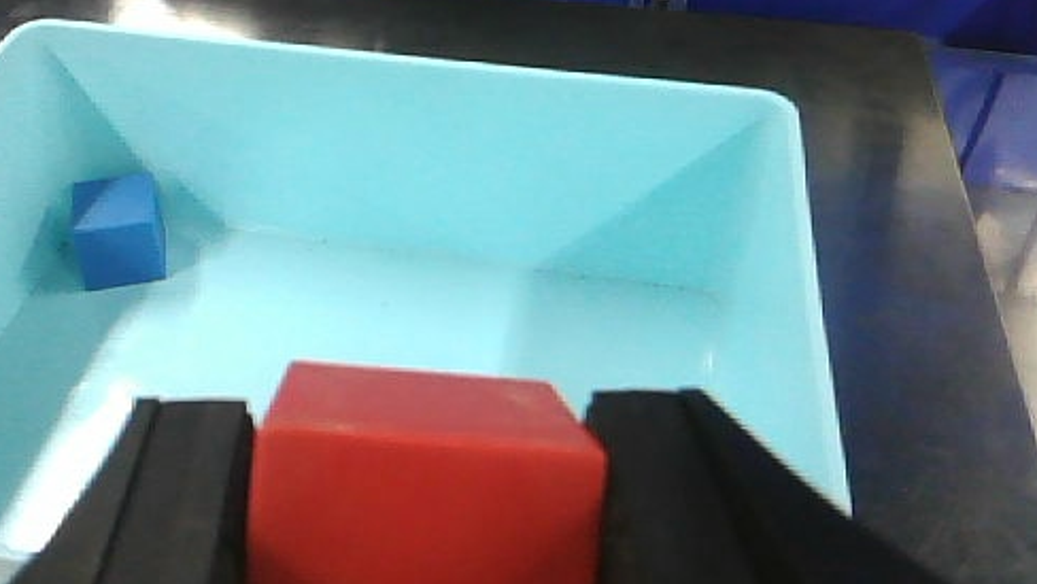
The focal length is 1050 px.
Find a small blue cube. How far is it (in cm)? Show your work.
Position in the image: (113, 224)
Endpoints: (109, 179), (126, 282)
Size in pixels = sqrt((126 - 109)^2 + (282 - 179)^2) = 104 px
Physical size ≈ 4.5 cm
Depth = focal length * physical size / size in pixels = 1050 * 4.5 / 104 = 45.4 cm
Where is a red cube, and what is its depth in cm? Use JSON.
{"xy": [426, 506], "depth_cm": 9.8}
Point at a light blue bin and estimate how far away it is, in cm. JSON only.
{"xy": [587, 234], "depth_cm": 44.9}
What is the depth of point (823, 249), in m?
0.479
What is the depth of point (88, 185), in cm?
45.9
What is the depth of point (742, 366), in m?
0.384
